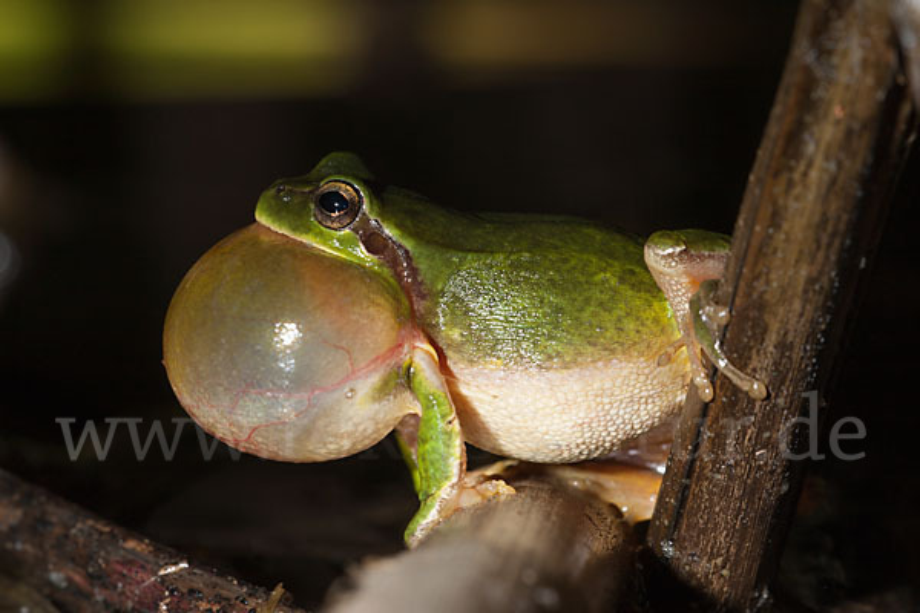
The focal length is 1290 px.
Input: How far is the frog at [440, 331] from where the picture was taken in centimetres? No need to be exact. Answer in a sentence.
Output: Looking through the camera, the frog at [440, 331] is about 10 centimeters away.
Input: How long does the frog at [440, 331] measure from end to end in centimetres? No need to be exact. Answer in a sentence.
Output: The actual length of the frog at [440, 331] is close to 5 centimeters.
